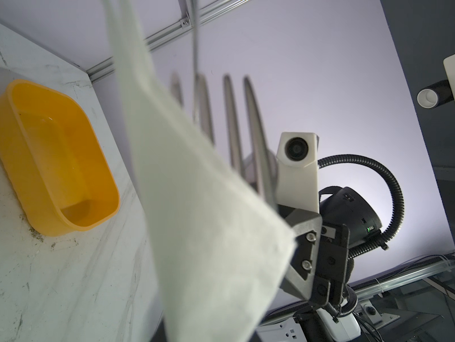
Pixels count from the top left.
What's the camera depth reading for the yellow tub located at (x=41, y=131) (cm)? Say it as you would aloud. Thirty-eight centimetres
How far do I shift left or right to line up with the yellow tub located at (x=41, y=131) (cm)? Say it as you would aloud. Left by thirty-two centimetres
